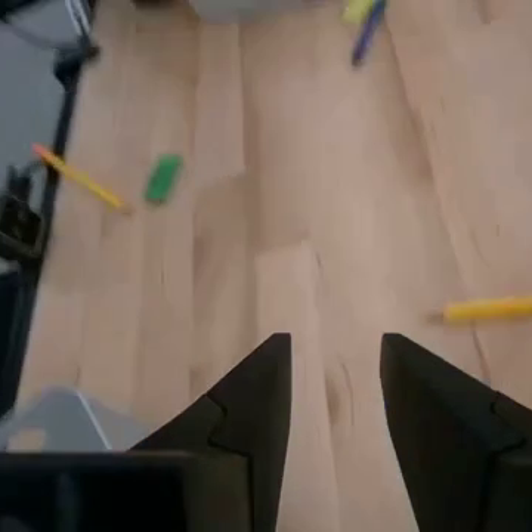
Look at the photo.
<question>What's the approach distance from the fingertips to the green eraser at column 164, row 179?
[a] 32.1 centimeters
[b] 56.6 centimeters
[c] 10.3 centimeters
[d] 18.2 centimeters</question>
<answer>[a] 32.1 centimeters</answer>
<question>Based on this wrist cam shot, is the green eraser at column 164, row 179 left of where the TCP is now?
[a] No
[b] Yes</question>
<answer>[b] Yes</answer>
